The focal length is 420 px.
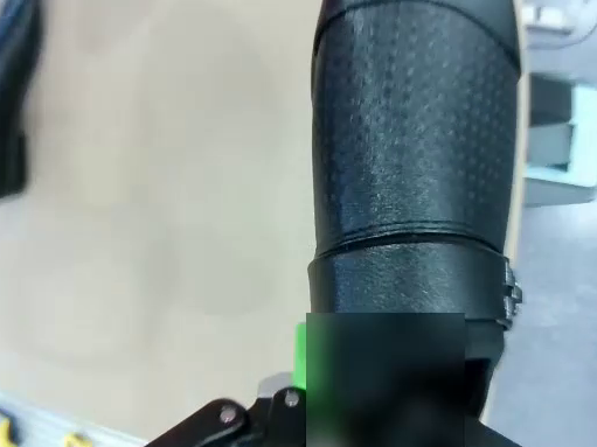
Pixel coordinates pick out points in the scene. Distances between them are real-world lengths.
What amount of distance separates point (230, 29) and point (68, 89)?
19.3 cm

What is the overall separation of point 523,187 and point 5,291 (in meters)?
0.88

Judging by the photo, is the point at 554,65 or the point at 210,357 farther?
the point at 554,65

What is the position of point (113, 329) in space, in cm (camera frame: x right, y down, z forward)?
(-20.2, 11.4, 42.4)

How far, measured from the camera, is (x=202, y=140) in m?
0.37

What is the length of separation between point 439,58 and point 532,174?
72.2 cm

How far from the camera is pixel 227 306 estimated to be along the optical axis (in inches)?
15.37

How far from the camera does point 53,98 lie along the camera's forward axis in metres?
0.40

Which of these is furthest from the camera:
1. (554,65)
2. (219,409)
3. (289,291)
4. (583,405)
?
(583,405)

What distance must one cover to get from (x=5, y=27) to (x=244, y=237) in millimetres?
354

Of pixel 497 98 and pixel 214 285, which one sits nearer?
pixel 497 98

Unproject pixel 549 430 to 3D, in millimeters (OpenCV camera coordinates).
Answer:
(866, 718, 1171)

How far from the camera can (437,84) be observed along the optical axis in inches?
4.55

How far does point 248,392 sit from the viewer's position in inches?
15.73

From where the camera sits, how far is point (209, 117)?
36.6 cm

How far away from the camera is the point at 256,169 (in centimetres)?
36.5

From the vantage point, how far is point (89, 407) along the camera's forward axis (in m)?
0.45

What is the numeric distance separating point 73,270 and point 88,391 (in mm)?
154

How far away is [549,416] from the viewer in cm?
116.6

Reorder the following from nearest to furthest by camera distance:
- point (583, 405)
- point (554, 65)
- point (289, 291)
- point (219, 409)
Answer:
point (219, 409)
point (289, 291)
point (554, 65)
point (583, 405)

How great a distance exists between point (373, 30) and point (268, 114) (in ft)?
0.80

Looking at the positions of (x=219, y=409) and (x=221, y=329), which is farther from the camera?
(x=221, y=329)

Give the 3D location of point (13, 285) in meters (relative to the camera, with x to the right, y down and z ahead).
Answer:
(-0.364, 0.076, 0.454)
